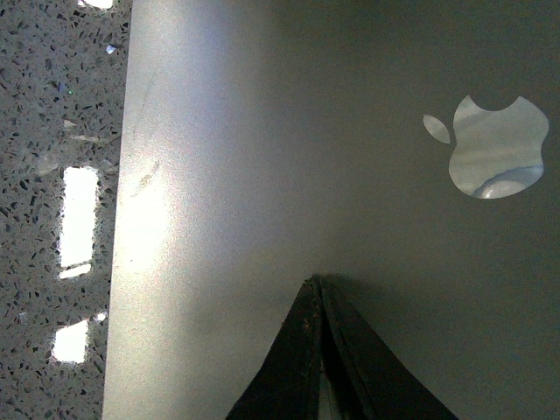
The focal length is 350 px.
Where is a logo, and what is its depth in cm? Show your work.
Position in the image: (494, 149)
Endpoints: (457, 143), (540, 151)
Size in the image = √((540 - 457)² + (151 - 143)²) = 83 px
True size ≈ 2.6 cm
Distance = focal length · true size / size in the image = 350 · 2.6 / 83 = 11.0 cm
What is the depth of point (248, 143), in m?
0.101
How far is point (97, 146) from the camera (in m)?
0.108
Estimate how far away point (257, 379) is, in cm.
6.3
